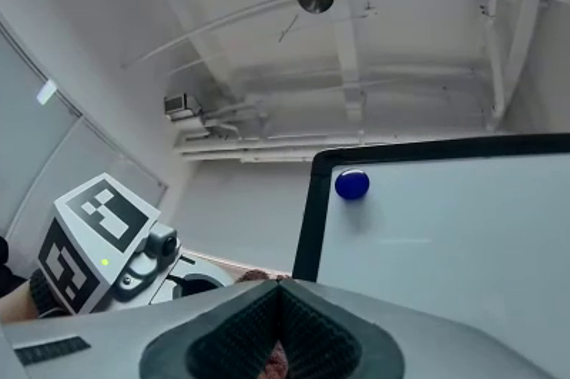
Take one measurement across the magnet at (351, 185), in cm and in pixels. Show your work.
Actual span ≈ 3.1 cm
Edge pixels: (334, 185), (369, 185)
Span in the image = 369 − 334 = 35 px
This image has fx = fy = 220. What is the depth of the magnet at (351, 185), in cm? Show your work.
Depth = focal length × actual span / span in the image = 220 × 3.1 / 35 = 19.5 cm
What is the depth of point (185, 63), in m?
2.342
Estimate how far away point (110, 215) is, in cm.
13.2
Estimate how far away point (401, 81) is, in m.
1.900
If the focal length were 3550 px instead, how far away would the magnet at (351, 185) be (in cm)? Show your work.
Depth = focal length × actual span / span in the image = 3550 × 3.1 / 35 = 314.4 cm
